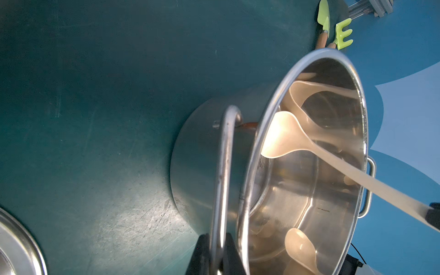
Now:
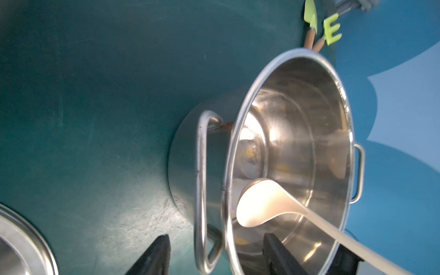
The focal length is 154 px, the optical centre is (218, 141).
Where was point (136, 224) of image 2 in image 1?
[134, 226]
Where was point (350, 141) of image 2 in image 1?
[364, 153]
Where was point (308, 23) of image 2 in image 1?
[321, 26]
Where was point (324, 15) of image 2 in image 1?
[336, 19]
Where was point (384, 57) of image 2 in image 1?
[394, 67]
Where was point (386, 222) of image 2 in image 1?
[383, 232]
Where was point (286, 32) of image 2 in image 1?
[298, 33]
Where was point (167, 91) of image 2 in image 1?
[175, 86]
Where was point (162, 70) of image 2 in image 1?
[171, 63]
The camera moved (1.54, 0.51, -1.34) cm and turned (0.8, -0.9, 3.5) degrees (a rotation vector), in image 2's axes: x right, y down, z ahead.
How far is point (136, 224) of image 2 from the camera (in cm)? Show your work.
In image 1: (134, 226)
Lens distortion: small, but non-square pixels can throw off triangulation
Estimated depth: about 22.7 cm
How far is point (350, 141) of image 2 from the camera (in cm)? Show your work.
In image 1: (364, 153)
Lens distortion: small
With the camera's turn undone = (364, 153) rotated by (-0.8, 0.9, -3.5) degrees = (369, 146)
Shift in x = 369 - 350 = 19 px
Pixels from centre = 369 - 218 = 151 px
Depth = (focal length * move right - pixels from centre * move ahead) / shift = (154 * 1.54 - 151 * (-1.34)) / 19 = (237.16 - (-202.34)) / 19 = 439.5 / 19 = 23.1 cm
